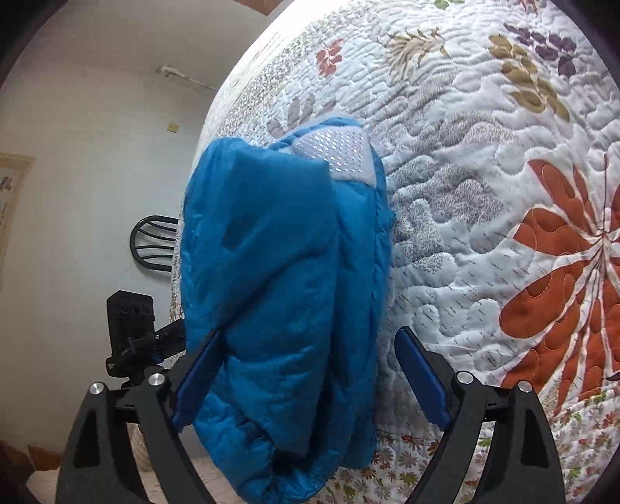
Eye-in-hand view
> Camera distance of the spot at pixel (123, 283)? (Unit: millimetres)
The spot at pixel (123, 283) sits 1084 mm from the camera.
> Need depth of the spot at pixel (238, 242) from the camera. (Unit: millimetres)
The distance between the lens and the spot at pixel (238, 242) is 95 mm.
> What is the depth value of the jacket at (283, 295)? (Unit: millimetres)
In this image, the depth of the jacket at (283, 295) is roughly 96 mm.
